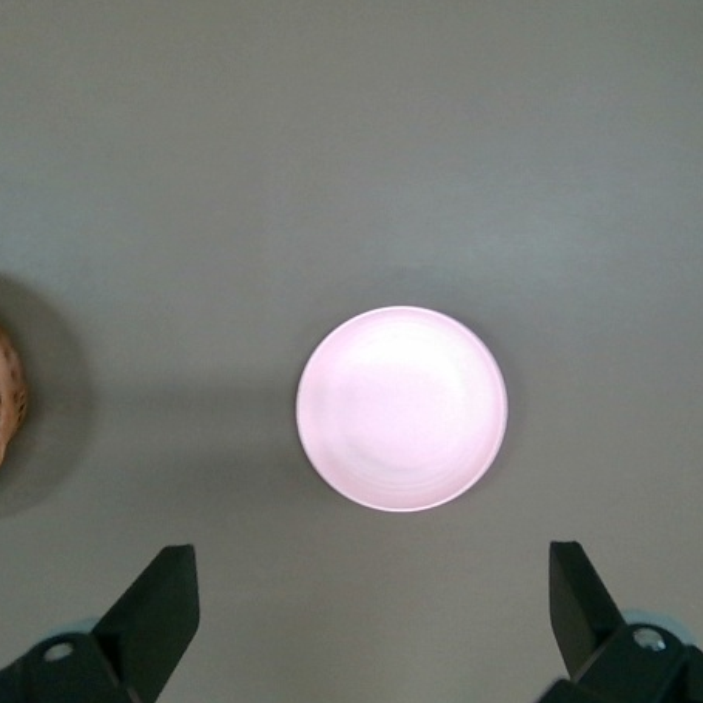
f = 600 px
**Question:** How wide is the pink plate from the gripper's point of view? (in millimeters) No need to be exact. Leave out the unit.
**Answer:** 197

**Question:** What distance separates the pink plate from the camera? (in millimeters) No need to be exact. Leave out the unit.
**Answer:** 579

